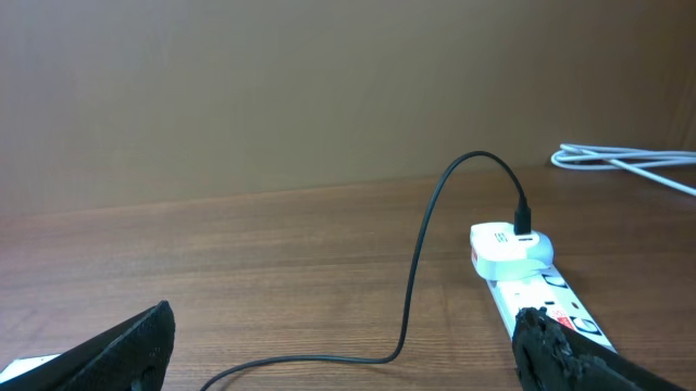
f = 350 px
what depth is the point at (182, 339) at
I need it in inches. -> about 13.7 inches
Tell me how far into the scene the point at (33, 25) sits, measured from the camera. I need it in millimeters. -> about 547 millimeters
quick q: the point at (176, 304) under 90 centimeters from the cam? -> yes
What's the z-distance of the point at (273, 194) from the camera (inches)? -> about 25.1 inches
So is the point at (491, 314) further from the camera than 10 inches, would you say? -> yes
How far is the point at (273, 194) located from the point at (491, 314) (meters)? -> about 0.423 meters
